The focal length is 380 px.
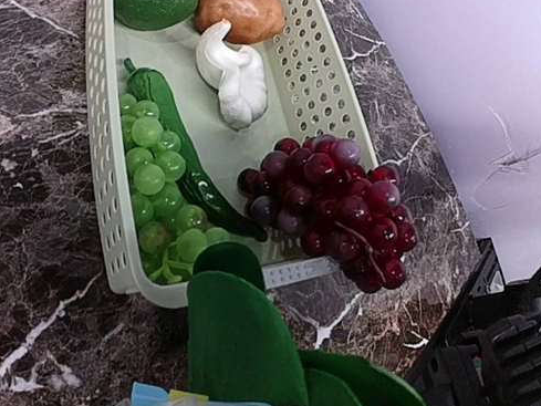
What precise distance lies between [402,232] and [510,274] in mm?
583

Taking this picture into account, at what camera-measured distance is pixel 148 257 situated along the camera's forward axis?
7.95 inches

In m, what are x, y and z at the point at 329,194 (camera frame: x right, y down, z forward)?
(0.037, -0.006, 0.240)

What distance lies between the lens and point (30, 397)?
0.557 ft

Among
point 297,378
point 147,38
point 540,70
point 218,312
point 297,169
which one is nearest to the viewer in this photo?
point 297,378

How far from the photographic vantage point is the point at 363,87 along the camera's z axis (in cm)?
49.7

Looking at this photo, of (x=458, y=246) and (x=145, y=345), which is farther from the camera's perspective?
(x=458, y=246)

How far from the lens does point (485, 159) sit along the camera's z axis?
2.020 feet

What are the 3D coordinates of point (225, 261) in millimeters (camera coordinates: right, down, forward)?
(-18, 23, 148)

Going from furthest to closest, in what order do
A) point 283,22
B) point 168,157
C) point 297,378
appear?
point 283,22 → point 168,157 → point 297,378

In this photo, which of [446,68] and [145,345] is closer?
[145,345]

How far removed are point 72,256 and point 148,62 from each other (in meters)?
0.17

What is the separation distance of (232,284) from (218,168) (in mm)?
191

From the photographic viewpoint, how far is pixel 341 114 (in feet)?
1.05

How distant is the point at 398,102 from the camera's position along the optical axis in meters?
0.55

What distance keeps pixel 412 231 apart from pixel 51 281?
23.0 cm

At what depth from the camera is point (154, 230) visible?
203 millimetres

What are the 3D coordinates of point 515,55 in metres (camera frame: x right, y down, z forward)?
(0.409, -0.252, 0.515)

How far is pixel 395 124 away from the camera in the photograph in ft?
1.71

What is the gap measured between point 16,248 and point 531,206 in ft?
2.42

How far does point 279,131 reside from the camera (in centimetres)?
35.7

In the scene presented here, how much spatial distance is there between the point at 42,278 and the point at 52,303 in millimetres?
17

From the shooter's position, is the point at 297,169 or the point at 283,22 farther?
the point at 283,22
